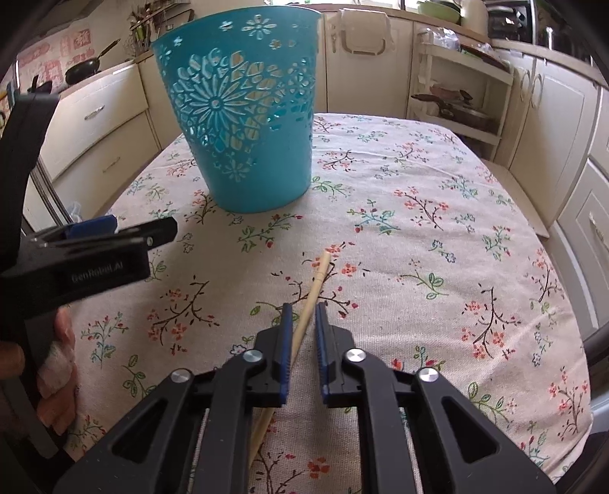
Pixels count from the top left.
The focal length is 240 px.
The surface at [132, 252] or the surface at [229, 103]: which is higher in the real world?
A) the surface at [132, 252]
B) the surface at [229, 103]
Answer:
B
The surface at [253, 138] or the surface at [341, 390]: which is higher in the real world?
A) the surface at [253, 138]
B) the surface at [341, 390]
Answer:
A
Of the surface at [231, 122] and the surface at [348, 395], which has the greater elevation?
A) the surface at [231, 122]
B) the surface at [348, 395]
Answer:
A
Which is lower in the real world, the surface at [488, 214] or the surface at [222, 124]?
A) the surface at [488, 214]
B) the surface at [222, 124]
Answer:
A
